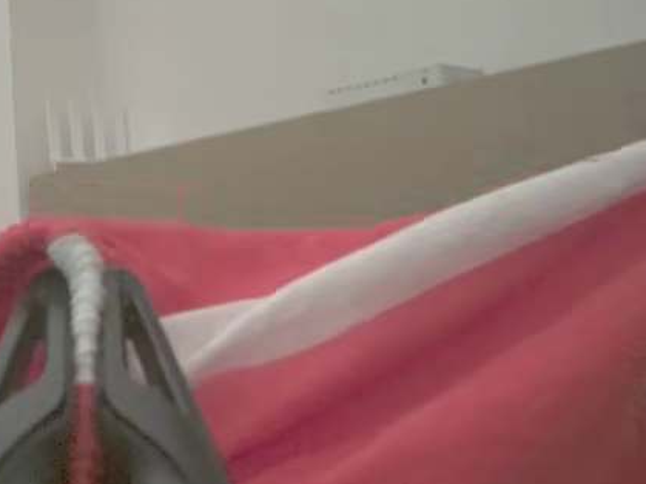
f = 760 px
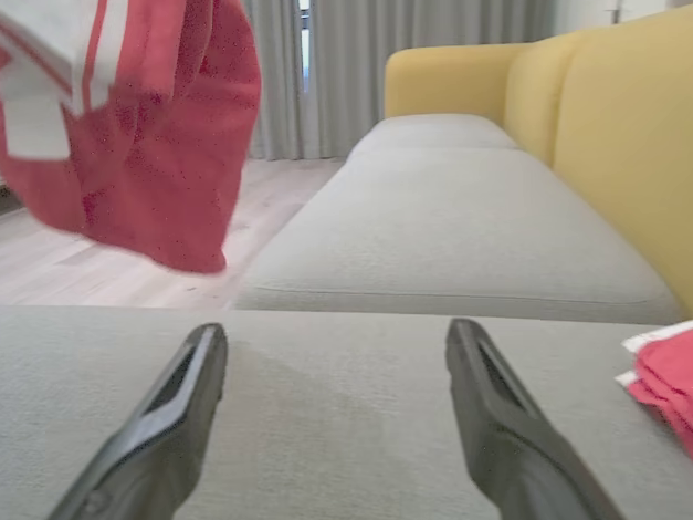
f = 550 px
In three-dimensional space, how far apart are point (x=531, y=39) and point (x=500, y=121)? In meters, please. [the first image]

About 0.32 m.

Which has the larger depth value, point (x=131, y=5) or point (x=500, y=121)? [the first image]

Point (x=131, y=5) is farther.

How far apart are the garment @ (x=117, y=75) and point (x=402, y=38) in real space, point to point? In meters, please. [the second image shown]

Around 3.58 m, point to point.

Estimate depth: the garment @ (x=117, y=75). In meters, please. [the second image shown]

0.24 m or so.

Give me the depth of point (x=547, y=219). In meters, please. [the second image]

0.85 m, roughly.

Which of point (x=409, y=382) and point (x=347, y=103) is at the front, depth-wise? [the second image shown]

Closer: point (x=409, y=382)

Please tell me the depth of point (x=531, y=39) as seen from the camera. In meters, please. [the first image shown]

It's 1.25 m away.

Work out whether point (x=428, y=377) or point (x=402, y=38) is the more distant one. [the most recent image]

That would be point (x=402, y=38).

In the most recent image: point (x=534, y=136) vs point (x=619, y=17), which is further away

Point (x=619, y=17), it's more distant.

